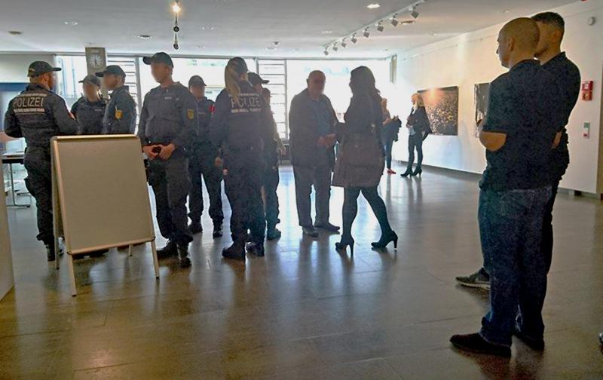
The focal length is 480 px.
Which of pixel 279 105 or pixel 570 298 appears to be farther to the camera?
pixel 279 105

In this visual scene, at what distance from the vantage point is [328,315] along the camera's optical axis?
9.60 ft

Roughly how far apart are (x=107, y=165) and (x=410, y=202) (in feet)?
14.4

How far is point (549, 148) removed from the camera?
7.46 ft

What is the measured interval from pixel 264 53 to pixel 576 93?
438 inches

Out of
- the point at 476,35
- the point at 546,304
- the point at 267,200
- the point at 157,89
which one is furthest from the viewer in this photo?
the point at 476,35

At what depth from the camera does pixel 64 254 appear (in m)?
4.38

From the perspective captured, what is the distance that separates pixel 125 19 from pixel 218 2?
2088 mm

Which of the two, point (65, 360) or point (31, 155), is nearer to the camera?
point (65, 360)

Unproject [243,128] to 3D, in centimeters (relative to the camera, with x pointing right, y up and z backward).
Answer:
(-48, 50, -394)

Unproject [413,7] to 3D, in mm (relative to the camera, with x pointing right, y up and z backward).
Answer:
(1739, 2829, -7449)

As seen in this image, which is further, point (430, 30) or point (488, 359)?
point (430, 30)

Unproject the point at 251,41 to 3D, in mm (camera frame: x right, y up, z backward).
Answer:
(-1138, 3362, -10883)

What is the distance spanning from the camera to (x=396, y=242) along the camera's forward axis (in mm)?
4438

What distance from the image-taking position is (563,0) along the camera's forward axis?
7035 millimetres

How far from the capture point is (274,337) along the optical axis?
2658 millimetres

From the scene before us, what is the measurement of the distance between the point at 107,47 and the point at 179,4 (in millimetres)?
5365

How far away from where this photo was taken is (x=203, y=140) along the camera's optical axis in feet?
15.9

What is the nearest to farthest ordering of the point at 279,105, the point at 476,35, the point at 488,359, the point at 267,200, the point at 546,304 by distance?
the point at 488,359 → the point at 546,304 → the point at 267,200 → the point at 476,35 → the point at 279,105

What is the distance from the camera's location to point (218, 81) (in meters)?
13.5

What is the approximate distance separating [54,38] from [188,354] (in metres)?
9.63

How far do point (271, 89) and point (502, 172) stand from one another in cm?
1225

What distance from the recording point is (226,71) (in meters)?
3.94
